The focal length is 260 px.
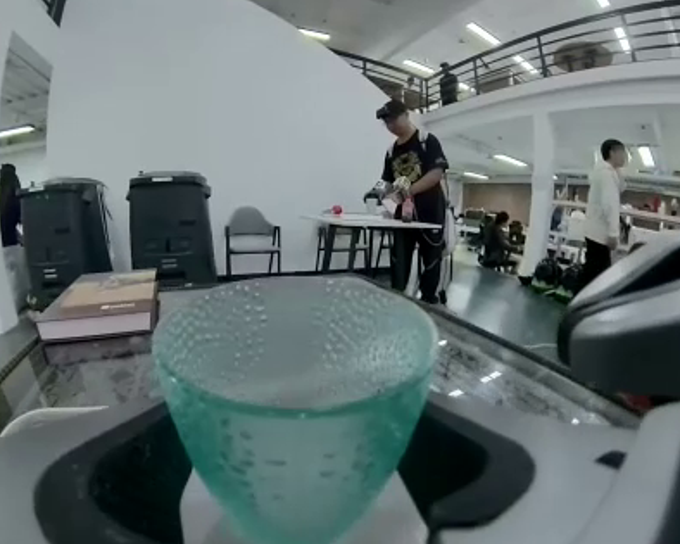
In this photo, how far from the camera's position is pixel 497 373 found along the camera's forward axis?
28.3 cm

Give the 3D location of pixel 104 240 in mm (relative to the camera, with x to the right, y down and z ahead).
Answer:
(-1700, -232, 1414)

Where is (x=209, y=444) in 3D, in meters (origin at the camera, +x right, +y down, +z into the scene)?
(-0.030, 0.043, 0.052)

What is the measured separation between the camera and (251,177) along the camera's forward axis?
2.320 meters

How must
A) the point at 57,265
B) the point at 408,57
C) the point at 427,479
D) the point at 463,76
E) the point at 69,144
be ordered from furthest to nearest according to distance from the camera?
the point at 408,57, the point at 463,76, the point at 69,144, the point at 57,265, the point at 427,479

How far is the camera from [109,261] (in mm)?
1489

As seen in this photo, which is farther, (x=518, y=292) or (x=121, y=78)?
(x=518, y=292)

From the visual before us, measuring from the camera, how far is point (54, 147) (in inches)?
51.15

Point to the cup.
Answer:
(294, 410)

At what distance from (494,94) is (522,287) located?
2.806 meters

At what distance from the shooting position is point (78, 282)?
31.6 centimetres

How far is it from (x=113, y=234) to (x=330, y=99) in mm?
2596

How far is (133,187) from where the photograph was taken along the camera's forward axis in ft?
4.224

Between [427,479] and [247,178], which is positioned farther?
[247,178]

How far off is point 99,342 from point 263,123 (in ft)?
8.467

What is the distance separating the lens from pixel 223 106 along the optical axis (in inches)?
79.55

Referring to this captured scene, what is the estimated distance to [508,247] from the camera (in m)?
3.962

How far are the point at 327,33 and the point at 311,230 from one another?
6.497 meters
